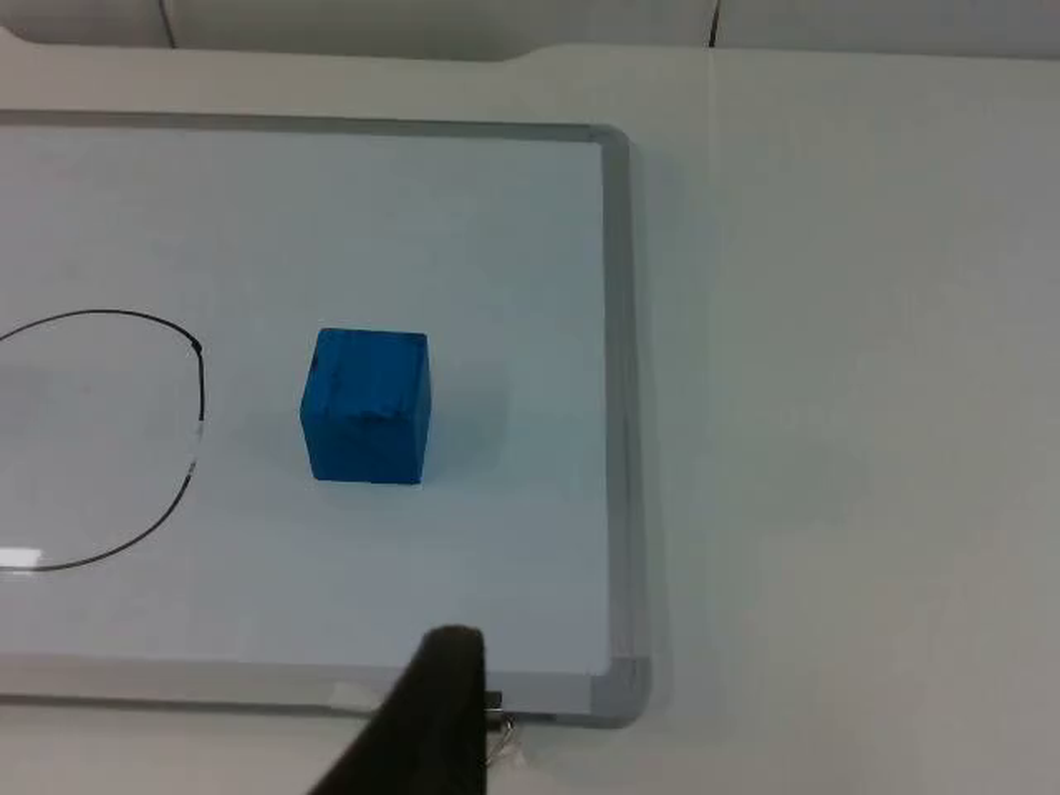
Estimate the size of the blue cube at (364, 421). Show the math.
Physical span ≈ 6.8 cm
Edges: (361, 480), (370, 331)
Span in the image = sqrt((370 - 361)^2 + (480 - 331)^2) = 149 px
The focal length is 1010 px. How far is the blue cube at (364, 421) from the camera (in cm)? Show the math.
Depth = focal length * physical span / span in the image = 1010 * 6.8 / 149 = 46.1 cm
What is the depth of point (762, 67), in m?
0.695
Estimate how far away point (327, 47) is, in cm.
75.0
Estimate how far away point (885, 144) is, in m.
0.638
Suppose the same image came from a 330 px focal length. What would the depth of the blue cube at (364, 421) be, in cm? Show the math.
Depth = focal length * physical span / span in the image = 330 * 6.8 / 149 = 15.1 cm
